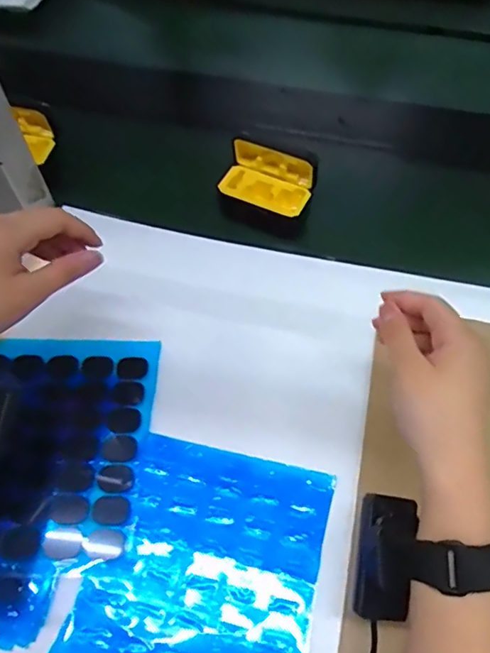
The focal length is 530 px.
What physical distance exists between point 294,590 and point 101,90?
52.9 centimetres

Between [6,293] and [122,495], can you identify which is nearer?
[6,293]

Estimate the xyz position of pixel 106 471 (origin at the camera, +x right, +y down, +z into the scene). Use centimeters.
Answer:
(-10.1, 10.6, 39.1)

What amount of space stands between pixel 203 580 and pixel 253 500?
2.49 inches

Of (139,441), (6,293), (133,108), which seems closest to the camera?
(6,293)

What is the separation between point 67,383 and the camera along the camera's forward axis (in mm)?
427

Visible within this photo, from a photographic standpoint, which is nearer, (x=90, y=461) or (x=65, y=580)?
(x=65, y=580)

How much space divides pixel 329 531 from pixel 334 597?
1.63 inches

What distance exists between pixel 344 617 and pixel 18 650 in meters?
0.208

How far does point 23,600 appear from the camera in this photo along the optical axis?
0.351 m

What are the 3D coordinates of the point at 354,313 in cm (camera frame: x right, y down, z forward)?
(9.4, -1.1, 45.6)

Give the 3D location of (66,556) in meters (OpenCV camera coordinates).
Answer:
(-0.120, 0.156, 0.363)

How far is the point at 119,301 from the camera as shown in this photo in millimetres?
480

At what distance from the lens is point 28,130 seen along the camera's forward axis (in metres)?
0.555

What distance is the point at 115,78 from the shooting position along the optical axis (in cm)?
59.7

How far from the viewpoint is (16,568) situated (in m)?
0.358

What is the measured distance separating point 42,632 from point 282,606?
15.5 centimetres

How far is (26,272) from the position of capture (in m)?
0.334

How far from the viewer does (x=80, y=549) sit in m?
0.366

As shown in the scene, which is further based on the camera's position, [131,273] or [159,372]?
[131,273]

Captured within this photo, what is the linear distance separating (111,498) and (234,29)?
709 mm

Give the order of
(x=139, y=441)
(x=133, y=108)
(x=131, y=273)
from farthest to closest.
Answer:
(x=133, y=108) → (x=131, y=273) → (x=139, y=441)

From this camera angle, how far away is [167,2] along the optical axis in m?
0.748
